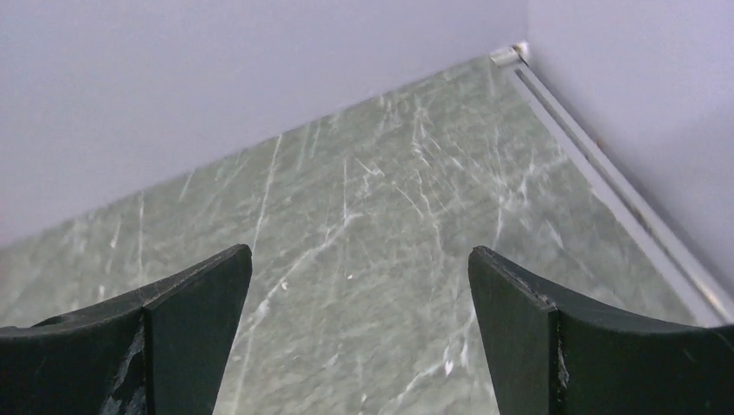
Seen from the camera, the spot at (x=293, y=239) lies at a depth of 44.9 cm.
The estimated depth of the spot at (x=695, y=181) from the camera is 32.2 cm.
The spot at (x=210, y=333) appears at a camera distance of 11.2 cm.
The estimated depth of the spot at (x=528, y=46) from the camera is 53.5 cm.
